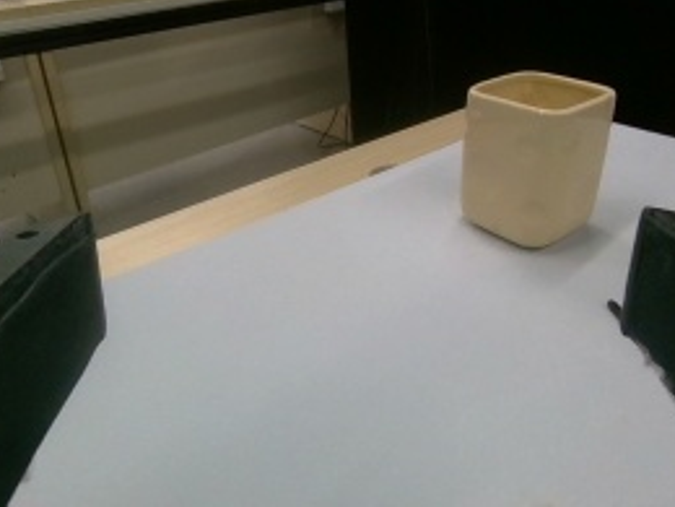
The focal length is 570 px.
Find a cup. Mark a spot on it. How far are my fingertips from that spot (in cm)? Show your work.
Where the fingertips would meet: at (355, 233), depth ≈ 11.4 cm
Cup: at (538, 113), depth ≈ 36.8 cm
Forward = object depth - fingertip depth = 36.8 - 11.4 = 25.4 cm
Right of the fingertips ≈ 14.2 cm
Down from the fingertips ≈ -6.2 cm
Total distance = √(forward² + right² + down²) = √(25.4² + 14.2² + (-6.2)²) = 29.8 cm
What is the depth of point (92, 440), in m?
0.285
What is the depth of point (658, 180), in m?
0.509
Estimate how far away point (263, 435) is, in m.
0.283
